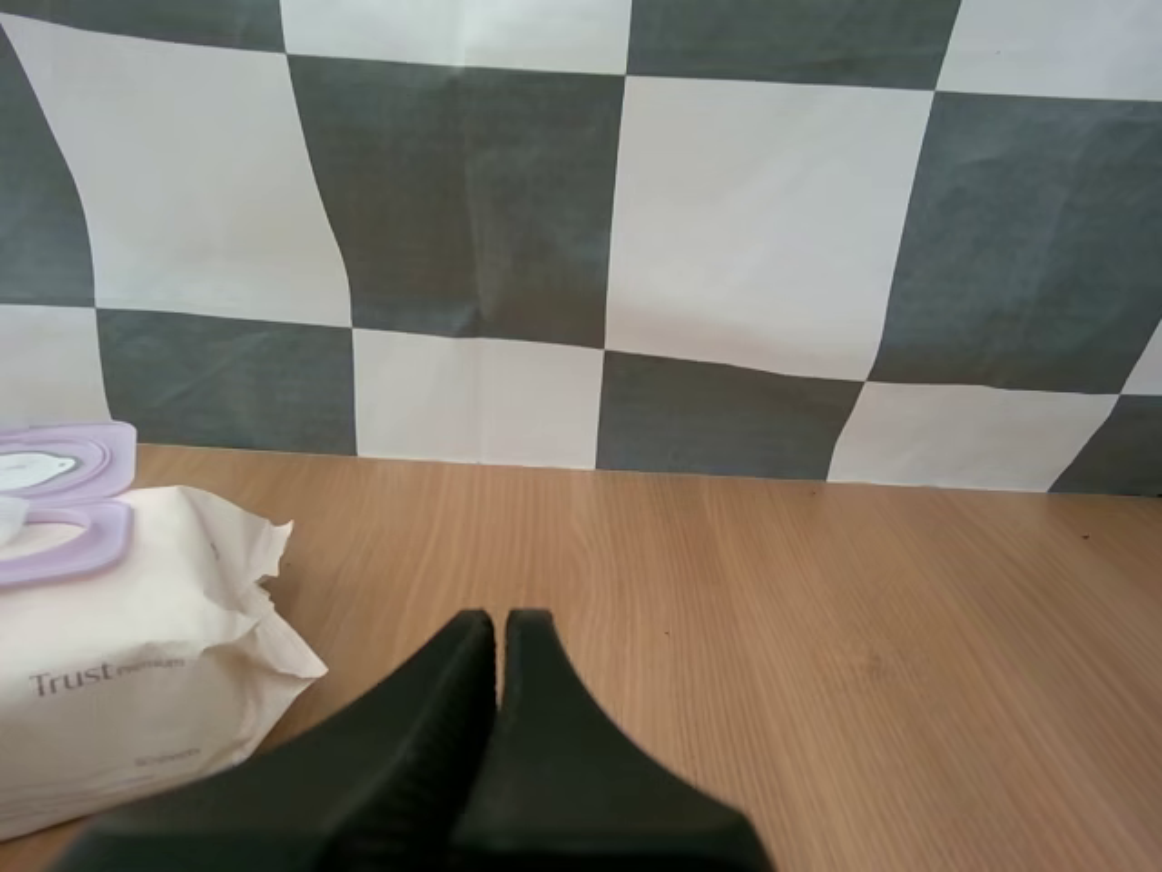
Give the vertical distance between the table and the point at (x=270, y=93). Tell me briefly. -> The point at (x=270, y=93) is 21.3 centimeters above the table.
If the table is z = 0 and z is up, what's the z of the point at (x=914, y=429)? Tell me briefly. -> Measured up from the table, the point at (x=914, y=429) is at 4.7 centimeters.
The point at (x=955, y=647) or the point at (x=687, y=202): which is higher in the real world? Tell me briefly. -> Of the point at (x=955, y=647) and the point at (x=687, y=202), the point at (x=687, y=202) is higher.
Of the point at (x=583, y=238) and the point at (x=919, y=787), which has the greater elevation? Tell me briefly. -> The one that's higher is the point at (x=583, y=238).
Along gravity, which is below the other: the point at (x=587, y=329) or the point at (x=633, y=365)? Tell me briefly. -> The one that's lower is the point at (x=633, y=365).
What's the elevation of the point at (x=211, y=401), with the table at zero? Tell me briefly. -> Measured up from the table, the point at (x=211, y=401) is at 3.1 centimeters.
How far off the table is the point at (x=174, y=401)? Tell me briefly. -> Measured up from the table, the point at (x=174, y=401) is at 2.9 centimeters.
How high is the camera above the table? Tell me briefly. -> The lens's height over the table is 23.2 centimeters.
